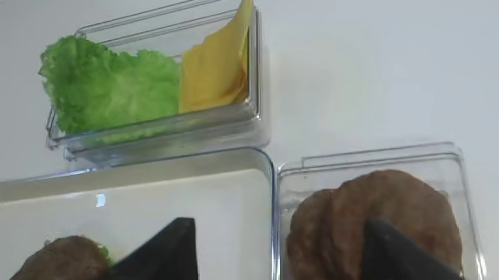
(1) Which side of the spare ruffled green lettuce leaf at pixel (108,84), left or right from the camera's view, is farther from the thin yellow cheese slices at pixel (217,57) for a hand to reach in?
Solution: left
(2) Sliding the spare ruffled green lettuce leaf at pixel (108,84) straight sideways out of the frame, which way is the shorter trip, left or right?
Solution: left
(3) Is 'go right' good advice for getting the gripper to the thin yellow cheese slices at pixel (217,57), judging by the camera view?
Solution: no
